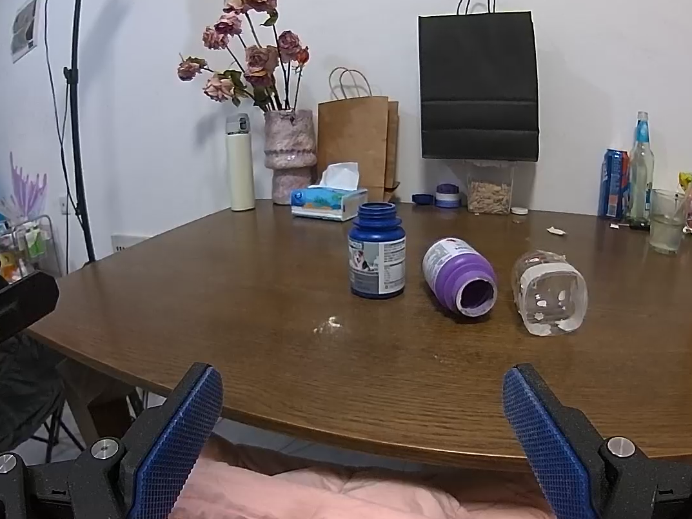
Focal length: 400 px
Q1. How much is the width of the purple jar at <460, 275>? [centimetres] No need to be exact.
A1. About 6 cm

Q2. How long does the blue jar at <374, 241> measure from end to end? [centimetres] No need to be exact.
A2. About 10 cm

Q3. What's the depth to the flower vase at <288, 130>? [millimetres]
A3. About 902 mm

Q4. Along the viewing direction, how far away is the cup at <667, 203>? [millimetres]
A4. About 541 mm

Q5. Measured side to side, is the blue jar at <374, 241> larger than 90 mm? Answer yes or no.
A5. No

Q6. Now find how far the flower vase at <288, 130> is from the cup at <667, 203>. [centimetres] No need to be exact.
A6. About 82 cm

